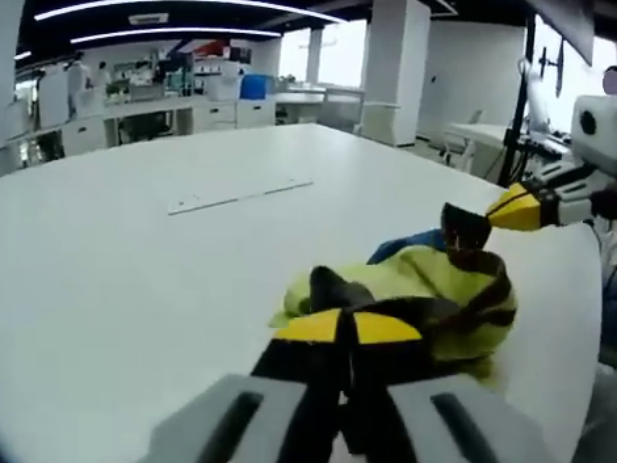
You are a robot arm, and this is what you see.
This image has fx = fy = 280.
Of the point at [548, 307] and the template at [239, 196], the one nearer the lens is the point at [548, 307].
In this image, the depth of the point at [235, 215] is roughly 17.2 inches.
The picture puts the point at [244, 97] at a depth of 96.0 inches.
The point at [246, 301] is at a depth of 11.0 inches.
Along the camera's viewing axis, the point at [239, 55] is 176.9 inches out.
